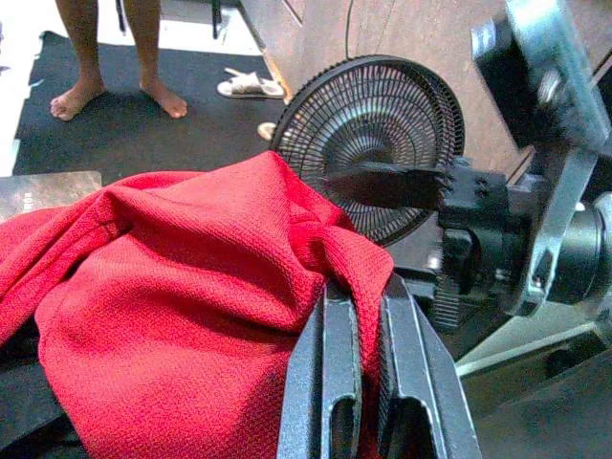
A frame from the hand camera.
the point at (304, 92)/the point at (360, 160) closer to camera: the point at (304, 92)
lens-to-point at (111, 163) distance: 40 in
depth to the point at (127, 223): 6 in
sensor-to-point at (385, 106) distance: 22 in
depth to the point at (366, 77): 20 in
